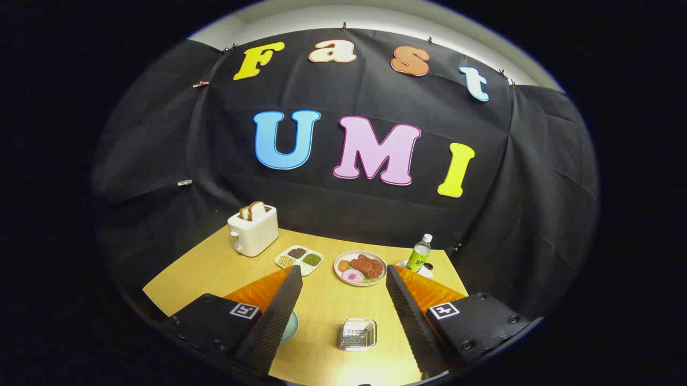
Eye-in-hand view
Query: closest to cam between pixel (402, 174) and pixel (217, 266)?
Result: pixel (217, 266)
Query: Distance of pixel (340, 158) from the lens, in centimetres? Don't use digits.
Result: seventy-four centimetres
Query: Camera-to-pixel (212, 190) range, in centimetres? Don't use digits.
Result: eighty-six centimetres
Query: distance pixel (340, 158) and pixel (223, 138)
Give it in centimetres. Don't use digits.
Result: sixty-eight centimetres
Query: How far do you reckon pixel (438, 205) is from pixel (217, 266), in centimetres? Don't use digits.
Result: one hundred two centimetres
